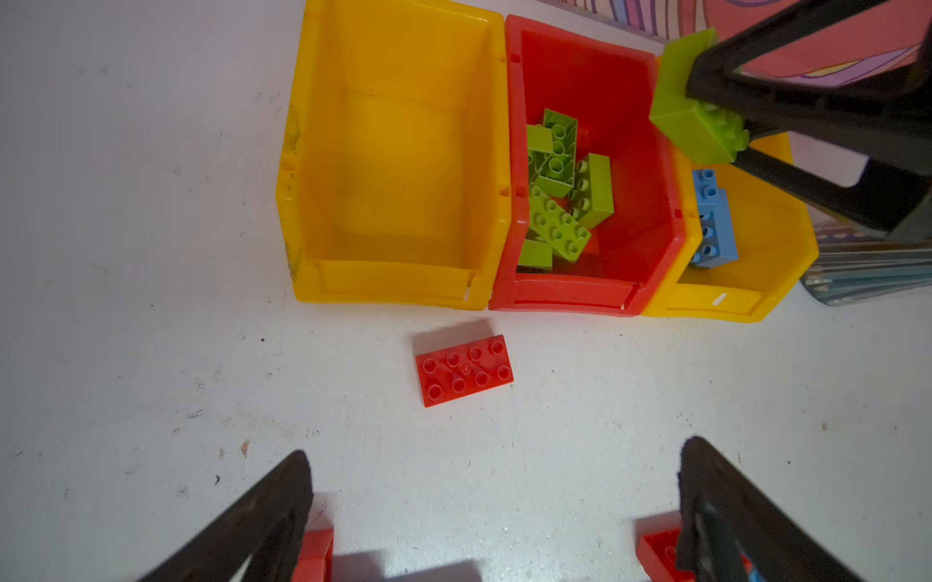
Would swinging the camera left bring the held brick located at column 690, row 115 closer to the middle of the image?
no
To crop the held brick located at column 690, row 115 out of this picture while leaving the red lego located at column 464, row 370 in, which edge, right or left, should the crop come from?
right
